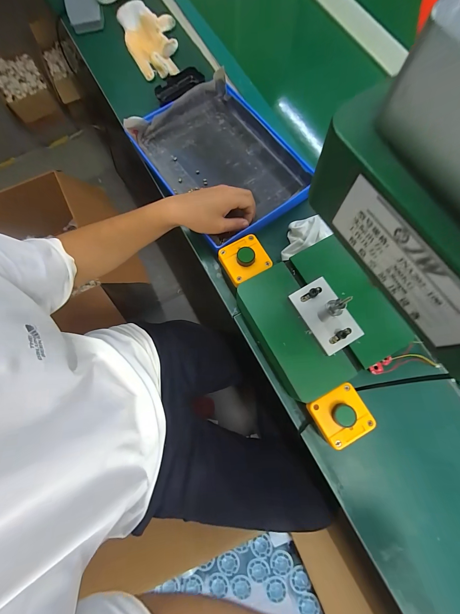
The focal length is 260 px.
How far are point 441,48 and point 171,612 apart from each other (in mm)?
528

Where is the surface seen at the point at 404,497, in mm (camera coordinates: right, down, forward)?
(255, 278, 378)

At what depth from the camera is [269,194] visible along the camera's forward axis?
49.8 cm

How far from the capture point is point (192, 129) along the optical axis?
54.4 cm

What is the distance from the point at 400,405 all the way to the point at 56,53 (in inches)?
84.69

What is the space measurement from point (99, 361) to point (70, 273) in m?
0.167

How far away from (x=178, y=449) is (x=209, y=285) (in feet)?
2.705

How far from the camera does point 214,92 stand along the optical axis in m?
0.539

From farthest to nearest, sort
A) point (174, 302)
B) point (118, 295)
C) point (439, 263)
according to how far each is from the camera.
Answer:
point (174, 302), point (118, 295), point (439, 263)

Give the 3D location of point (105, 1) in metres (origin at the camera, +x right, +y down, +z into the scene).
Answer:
(-0.309, -0.756, 0.641)

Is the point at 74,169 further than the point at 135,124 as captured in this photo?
Yes

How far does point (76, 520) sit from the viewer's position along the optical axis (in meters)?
0.254

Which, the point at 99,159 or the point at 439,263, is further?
the point at 99,159

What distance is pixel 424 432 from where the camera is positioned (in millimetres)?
392

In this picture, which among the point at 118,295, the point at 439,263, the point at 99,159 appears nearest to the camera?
the point at 439,263

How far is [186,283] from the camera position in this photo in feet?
4.163

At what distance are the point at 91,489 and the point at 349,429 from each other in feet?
1.048

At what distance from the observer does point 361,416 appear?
0.346 m

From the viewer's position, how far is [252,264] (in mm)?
399

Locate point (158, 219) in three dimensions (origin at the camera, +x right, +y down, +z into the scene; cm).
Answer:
(-11.4, -14.0, 41.1)

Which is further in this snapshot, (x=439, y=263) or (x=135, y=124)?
(x=135, y=124)

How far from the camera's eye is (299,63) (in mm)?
1247

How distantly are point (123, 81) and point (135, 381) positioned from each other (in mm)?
694
